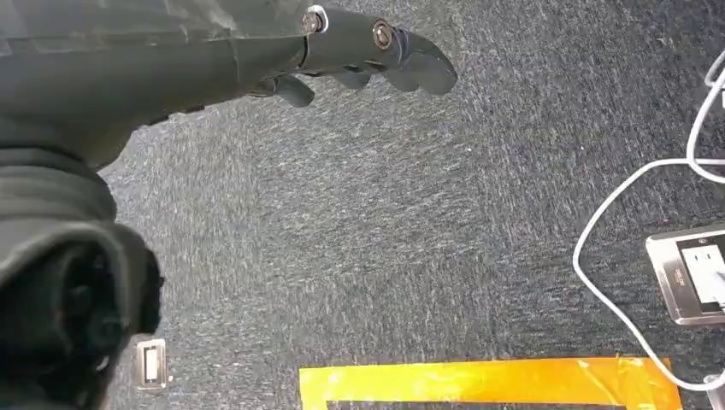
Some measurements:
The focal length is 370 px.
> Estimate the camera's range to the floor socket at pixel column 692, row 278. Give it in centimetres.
37.9 cm
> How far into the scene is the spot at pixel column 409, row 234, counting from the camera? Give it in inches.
20.8 in
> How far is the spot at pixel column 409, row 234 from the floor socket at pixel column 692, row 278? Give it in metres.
0.321 m
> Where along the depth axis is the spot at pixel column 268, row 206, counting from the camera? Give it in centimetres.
67.1 cm
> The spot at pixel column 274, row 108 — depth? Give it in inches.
26.9 in
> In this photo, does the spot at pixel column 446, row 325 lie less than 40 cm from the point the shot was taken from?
no
